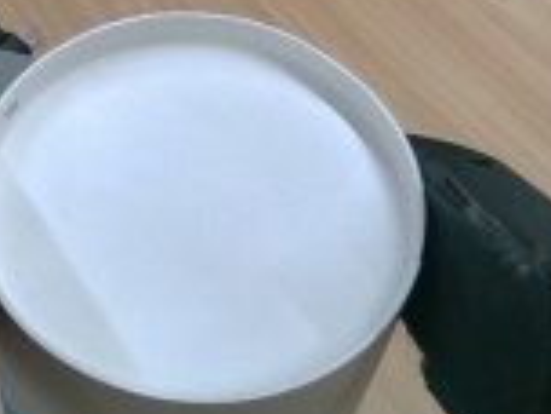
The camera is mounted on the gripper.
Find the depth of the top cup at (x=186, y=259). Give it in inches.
3.2 in.
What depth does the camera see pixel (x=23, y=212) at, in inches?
3.2 in.
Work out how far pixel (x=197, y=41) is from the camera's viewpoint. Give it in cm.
9.5 cm.
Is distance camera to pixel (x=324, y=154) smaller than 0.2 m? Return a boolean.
True
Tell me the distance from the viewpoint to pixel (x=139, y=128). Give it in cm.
8.8 cm.
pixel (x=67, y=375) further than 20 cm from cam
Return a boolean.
False
